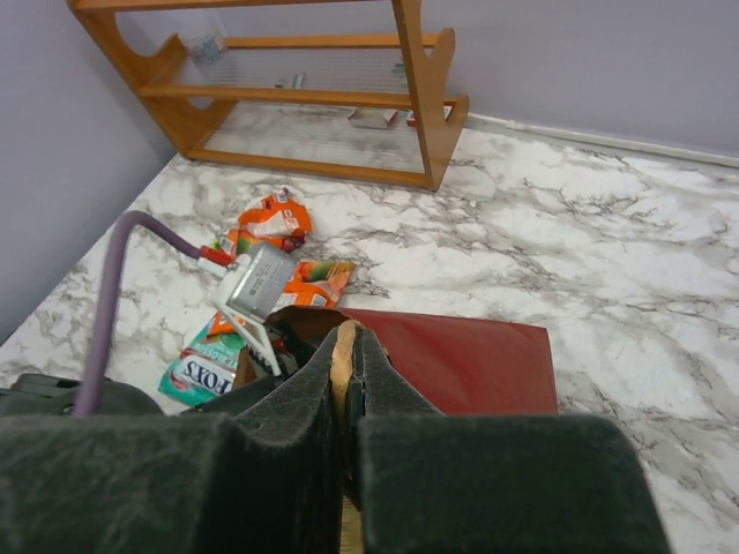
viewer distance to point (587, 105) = 64.2cm
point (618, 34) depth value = 54.7cm
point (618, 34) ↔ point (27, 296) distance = 96.4cm
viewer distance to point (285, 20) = 76.4cm
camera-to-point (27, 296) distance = 75.7cm
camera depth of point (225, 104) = 89.4cm
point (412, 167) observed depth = 70.9cm
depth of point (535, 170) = 65.3cm
